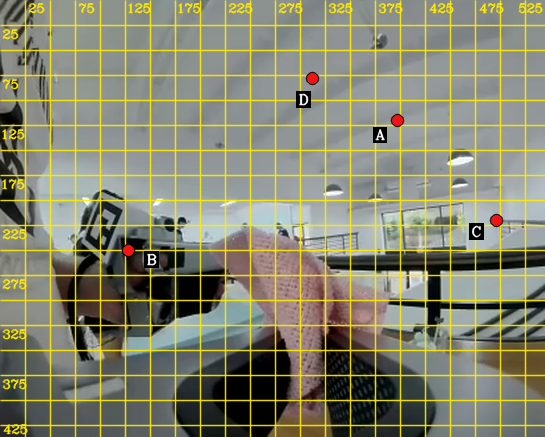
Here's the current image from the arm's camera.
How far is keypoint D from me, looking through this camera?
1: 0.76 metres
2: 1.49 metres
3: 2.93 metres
3: 2.93 metres

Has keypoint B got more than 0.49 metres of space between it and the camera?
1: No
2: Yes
1: No

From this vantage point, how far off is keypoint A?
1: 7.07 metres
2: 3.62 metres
2: 3.62 metres

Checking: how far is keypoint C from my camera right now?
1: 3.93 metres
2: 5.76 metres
1: 3.93 metres

